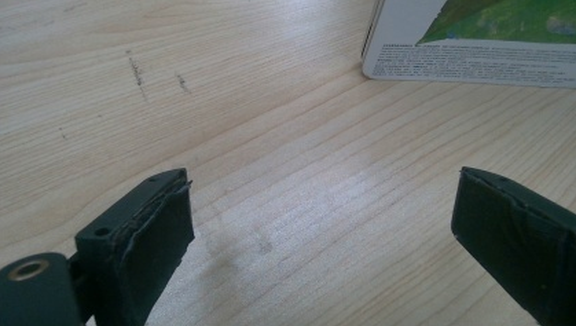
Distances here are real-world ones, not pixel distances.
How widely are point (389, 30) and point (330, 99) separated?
4.4 centimetres

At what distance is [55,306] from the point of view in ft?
0.161

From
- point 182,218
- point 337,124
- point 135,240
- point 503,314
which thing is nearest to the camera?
point 135,240

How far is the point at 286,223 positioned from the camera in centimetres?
13.2

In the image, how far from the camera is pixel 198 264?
0.123m

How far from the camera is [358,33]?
0.188 m

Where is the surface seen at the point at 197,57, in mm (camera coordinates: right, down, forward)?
(-53, -62, 175)

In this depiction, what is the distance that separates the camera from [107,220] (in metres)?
0.065

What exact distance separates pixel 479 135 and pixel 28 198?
0.221 metres

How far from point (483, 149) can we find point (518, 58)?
0.055 metres

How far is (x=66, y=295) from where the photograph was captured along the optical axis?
5.1 cm

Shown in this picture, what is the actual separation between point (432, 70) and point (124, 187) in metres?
0.171

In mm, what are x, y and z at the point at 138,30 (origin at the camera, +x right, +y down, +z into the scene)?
(-93, -82, 184)

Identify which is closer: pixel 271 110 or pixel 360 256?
pixel 360 256

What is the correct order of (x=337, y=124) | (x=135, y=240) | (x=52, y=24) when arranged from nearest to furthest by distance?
(x=135, y=240) → (x=337, y=124) → (x=52, y=24)

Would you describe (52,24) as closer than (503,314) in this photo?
No

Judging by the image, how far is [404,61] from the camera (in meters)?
0.162

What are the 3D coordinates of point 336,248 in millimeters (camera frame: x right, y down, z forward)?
(21, 36, 127)

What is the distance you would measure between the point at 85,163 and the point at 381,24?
0.157 m

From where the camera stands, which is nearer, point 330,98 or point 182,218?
point 182,218

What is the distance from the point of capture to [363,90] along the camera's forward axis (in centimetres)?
16.7

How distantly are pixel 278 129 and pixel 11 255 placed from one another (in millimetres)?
126

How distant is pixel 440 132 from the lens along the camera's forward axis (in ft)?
0.511
